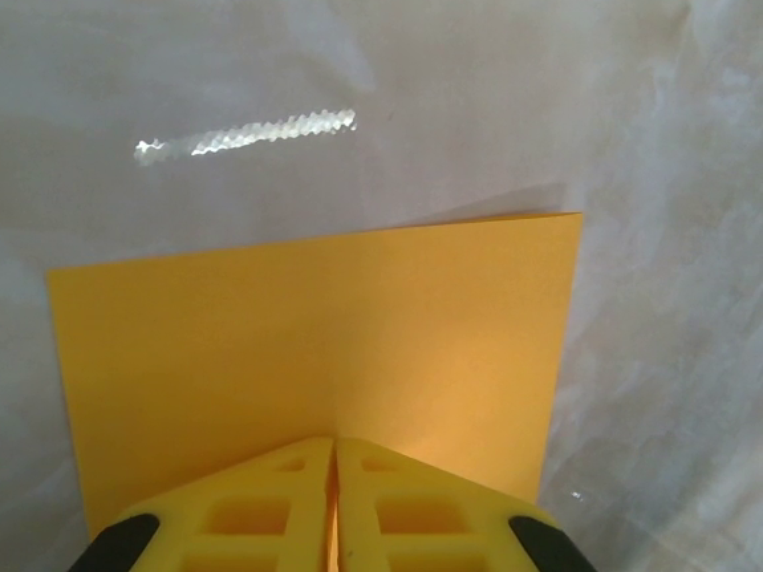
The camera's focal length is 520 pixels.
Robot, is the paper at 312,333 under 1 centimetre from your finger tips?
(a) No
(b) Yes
(a) No
